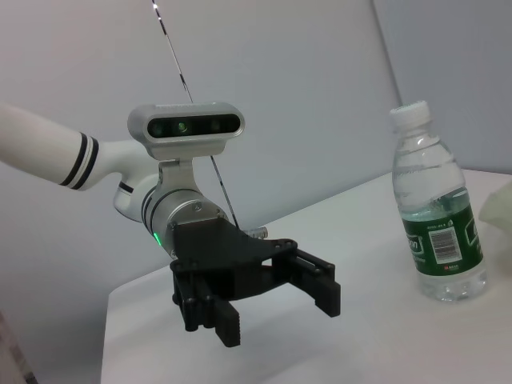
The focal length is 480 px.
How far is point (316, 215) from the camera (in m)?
0.81
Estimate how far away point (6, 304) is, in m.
0.75
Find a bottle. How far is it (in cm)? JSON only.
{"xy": [429, 183], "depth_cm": 41.2}
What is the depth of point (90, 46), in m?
0.74
